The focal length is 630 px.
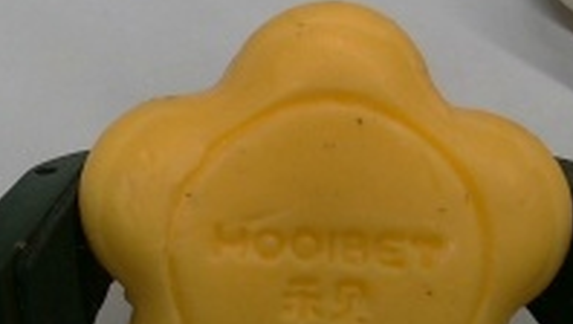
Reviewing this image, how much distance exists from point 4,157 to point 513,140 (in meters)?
0.108

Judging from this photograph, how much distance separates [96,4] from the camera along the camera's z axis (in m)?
0.160

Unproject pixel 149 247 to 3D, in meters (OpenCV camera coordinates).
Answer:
(-0.015, 0.009, 0.067)

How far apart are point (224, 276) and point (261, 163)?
1.3cm

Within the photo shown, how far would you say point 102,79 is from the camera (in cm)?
14.8

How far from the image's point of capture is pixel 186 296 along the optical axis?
6.7cm

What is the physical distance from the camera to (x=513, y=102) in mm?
155

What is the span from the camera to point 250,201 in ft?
0.216

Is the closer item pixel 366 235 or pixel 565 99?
pixel 366 235

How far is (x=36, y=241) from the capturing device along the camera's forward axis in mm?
69

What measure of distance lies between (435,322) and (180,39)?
10.9 cm

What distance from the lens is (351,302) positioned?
67 millimetres

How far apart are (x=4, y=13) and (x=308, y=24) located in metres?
0.113

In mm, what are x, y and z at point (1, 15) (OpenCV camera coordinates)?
(-72, -37, 155)

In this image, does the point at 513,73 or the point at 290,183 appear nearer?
the point at 290,183

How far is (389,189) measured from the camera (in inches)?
2.62

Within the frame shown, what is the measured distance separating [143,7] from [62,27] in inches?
0.83

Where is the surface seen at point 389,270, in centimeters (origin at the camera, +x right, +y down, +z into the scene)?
(1.1, 1.1, 6.7)

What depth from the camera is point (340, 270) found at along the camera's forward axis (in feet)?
0.218

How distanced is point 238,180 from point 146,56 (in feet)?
0.314

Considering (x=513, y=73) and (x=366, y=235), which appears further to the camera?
(x=513, y=73)
